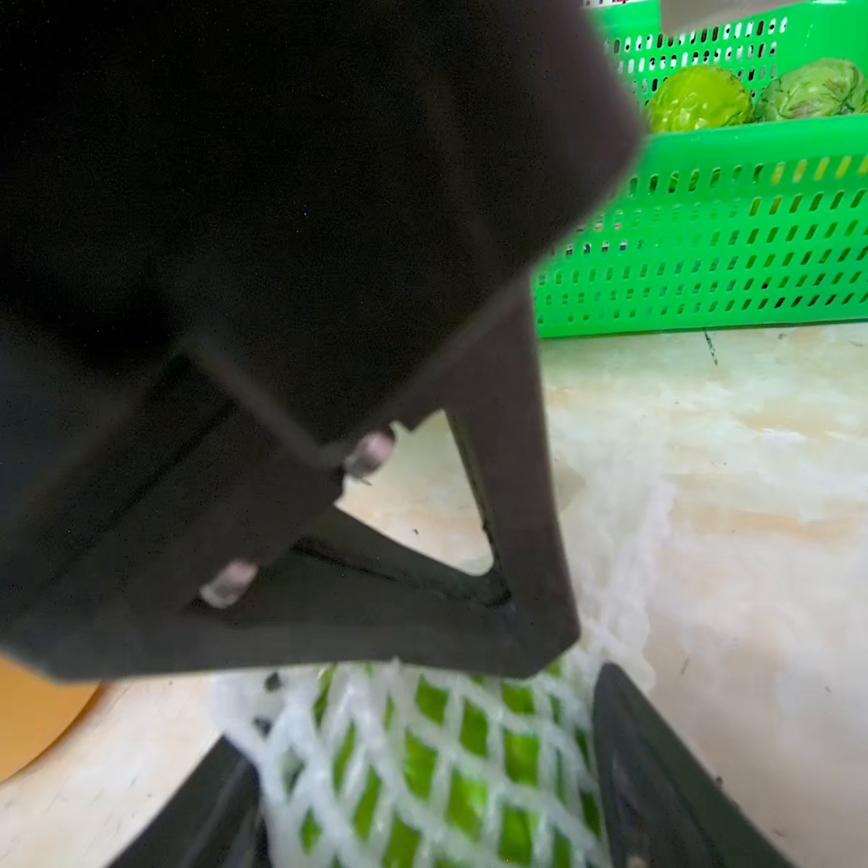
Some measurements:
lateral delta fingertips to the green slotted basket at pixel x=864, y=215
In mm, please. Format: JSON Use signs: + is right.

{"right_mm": 167}

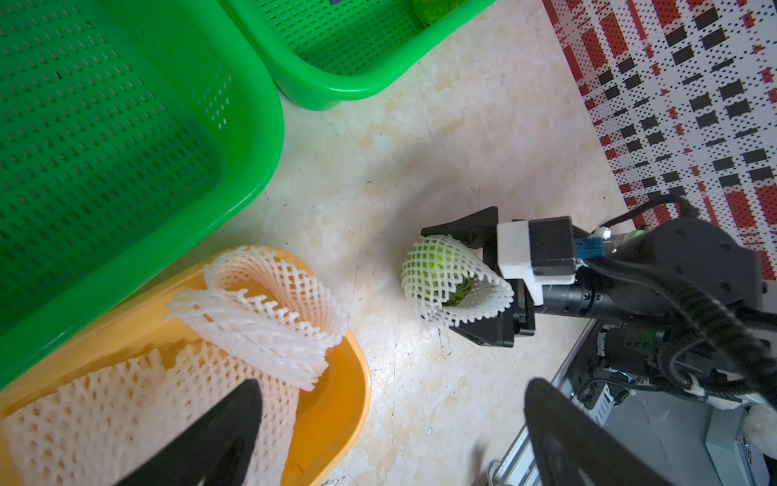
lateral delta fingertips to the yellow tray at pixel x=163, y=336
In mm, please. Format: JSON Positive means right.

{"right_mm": -176}

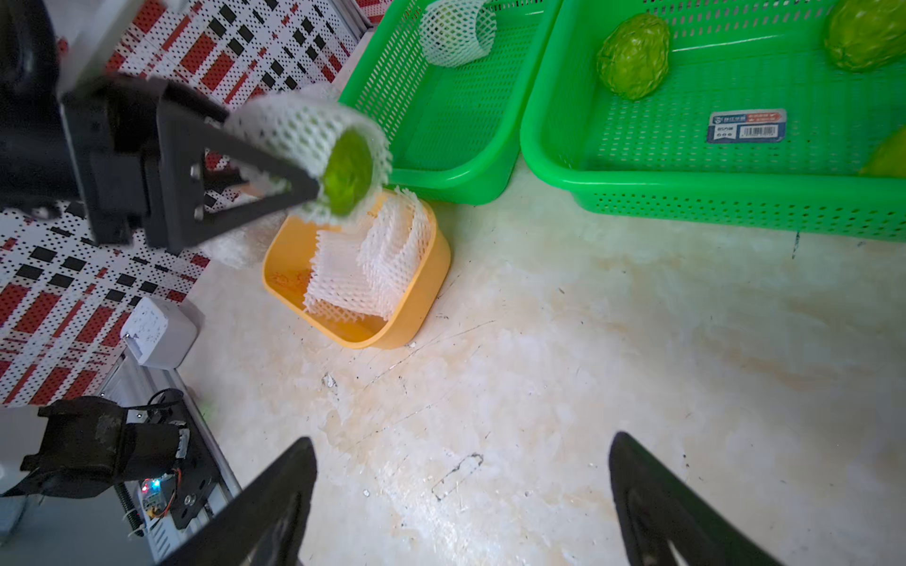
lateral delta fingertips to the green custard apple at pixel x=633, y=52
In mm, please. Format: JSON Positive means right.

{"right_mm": 169}

